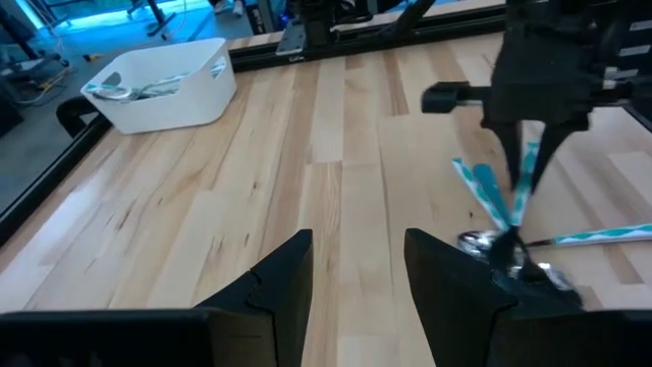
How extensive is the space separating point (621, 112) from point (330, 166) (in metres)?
0.330

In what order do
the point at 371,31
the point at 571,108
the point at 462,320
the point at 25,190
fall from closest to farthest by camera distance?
the point at 462,320
the point at 571,108
the point at 25,190
the point at 371,31

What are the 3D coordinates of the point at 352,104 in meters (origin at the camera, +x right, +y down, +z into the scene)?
(0.034, -0.118, 0.475)

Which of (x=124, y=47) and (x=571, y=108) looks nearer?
(x=571, y=108)

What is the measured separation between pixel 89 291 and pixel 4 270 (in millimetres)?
127

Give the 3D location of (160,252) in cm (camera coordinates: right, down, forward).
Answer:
(-17.4, 6.7, 33.8)

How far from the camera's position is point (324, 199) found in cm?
35.0

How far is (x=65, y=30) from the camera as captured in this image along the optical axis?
13.766ft

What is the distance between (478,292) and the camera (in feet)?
0.213

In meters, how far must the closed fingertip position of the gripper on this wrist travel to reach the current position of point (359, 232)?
0.204

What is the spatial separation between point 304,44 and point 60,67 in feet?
13.659

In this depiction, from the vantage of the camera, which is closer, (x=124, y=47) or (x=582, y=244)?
(x=582, y=244)

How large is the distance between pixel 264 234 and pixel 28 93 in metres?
4.027

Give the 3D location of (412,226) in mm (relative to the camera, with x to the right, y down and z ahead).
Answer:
(76, 37, 305)

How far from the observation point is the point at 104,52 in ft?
11.611

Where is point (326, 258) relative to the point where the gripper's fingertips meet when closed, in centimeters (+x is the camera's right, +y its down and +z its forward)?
(-1.3, 4.5, 18.7)

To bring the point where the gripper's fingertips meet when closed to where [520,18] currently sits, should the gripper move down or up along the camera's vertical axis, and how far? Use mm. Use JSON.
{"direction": "up", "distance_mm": 139}

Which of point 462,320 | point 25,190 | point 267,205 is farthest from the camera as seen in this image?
point 25,190

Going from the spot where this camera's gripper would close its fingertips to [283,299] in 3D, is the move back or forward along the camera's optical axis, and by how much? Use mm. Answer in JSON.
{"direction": "back", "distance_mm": 45}

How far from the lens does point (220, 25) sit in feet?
11.130

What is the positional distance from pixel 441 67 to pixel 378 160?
22.9cm

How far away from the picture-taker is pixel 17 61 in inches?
133.13

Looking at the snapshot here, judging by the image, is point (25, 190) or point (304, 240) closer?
point (304, 240)

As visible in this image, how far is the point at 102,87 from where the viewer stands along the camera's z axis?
1.609ft

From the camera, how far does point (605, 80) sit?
0.757 feet

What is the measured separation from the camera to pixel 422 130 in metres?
0.404

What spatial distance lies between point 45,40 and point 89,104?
15.345ft
